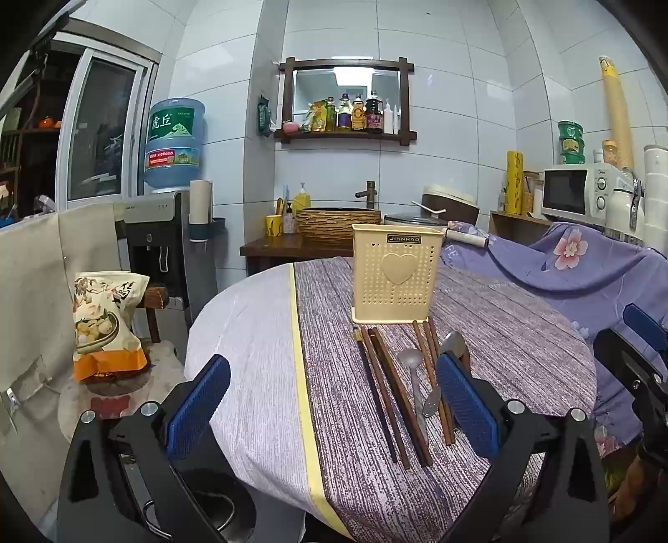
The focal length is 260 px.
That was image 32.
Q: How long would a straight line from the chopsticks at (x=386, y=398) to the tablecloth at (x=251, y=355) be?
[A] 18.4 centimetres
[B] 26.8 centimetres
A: [A]
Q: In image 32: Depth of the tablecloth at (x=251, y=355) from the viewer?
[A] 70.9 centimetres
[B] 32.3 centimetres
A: [B]
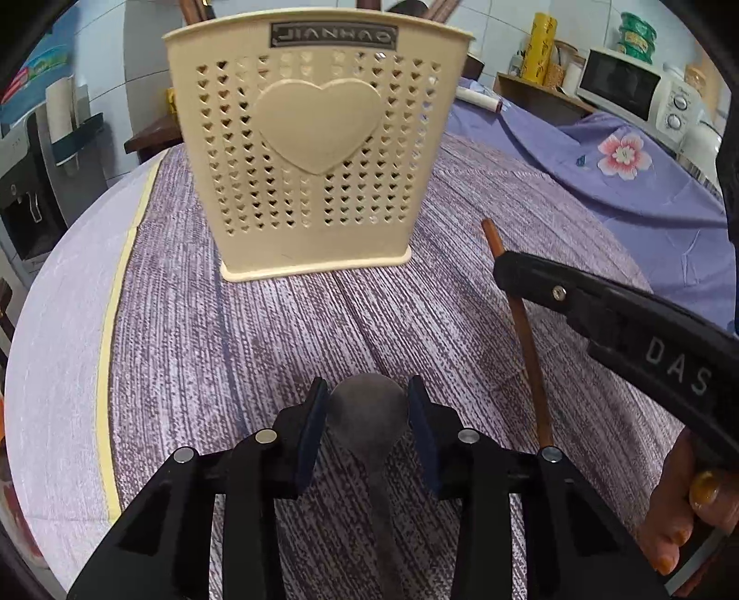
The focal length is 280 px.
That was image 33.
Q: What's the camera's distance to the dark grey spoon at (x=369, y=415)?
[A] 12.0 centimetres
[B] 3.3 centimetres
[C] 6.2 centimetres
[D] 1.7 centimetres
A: [A]
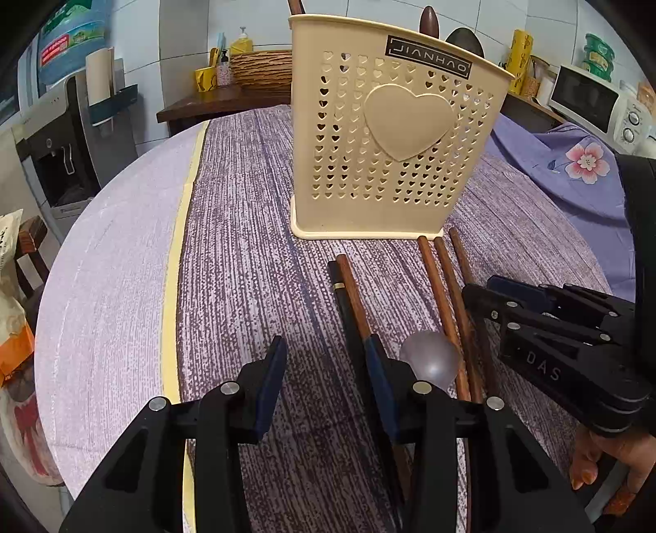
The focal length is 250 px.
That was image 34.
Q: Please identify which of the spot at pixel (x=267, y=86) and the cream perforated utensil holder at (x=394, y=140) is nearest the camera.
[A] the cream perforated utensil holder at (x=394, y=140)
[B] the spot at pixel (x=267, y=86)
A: [A]
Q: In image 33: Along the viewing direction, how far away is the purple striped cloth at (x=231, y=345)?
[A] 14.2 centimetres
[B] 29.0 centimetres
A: [A]
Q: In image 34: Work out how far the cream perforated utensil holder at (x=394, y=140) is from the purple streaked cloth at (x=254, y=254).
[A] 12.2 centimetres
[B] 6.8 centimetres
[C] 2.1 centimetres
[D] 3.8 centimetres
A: [A]
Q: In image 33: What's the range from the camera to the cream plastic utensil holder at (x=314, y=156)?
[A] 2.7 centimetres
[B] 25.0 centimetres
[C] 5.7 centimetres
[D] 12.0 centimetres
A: [D]
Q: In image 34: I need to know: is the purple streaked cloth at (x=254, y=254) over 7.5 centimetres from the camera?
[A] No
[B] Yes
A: [B]
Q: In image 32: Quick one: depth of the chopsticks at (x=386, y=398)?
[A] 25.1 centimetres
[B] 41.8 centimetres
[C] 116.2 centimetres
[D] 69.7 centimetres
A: [A]
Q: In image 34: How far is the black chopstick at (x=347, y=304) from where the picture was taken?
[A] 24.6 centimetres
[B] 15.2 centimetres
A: [B]
